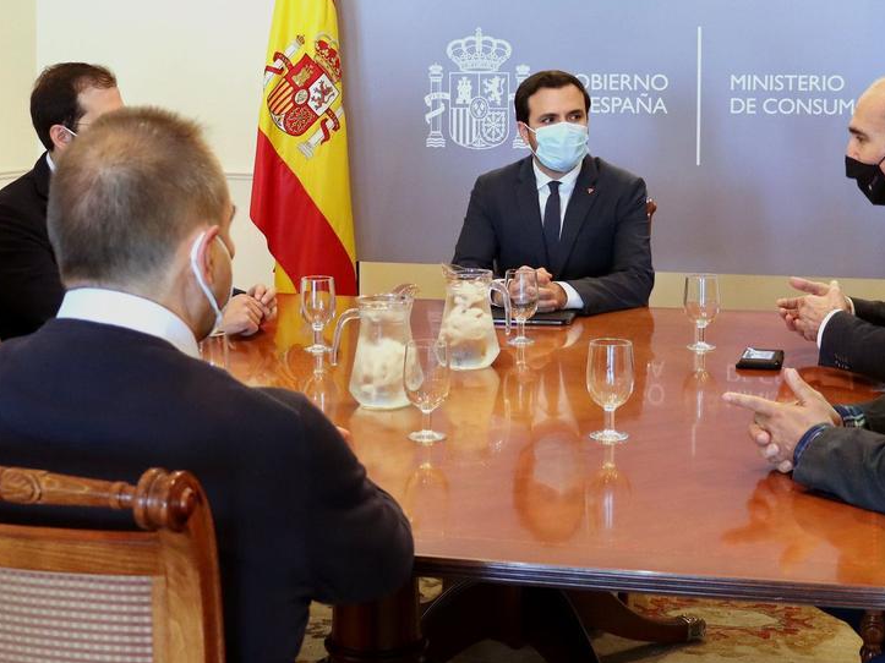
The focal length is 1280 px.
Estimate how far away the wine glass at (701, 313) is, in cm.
273.6
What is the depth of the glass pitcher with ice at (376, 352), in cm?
224.0
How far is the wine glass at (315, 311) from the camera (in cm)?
267.8
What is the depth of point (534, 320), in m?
3.119
